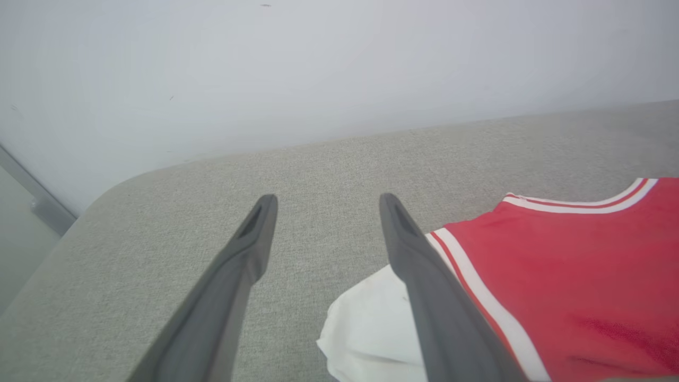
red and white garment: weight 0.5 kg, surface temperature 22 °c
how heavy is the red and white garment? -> it weighs 0.5 kg.
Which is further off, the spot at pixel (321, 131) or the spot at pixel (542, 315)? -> spot at pixel (321, 131)
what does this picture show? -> a gripper's two dark fingers are over a grey fabric surface, with a red and white piece of clothing lying on the right.
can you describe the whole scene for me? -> a grey, fabric-like surface fills most of the view, with a plain pale wall behind it. a red garment with white stripes and a white part lies on the right side. two dark gripper fingers reach in from the bottom.
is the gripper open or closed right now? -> it's open
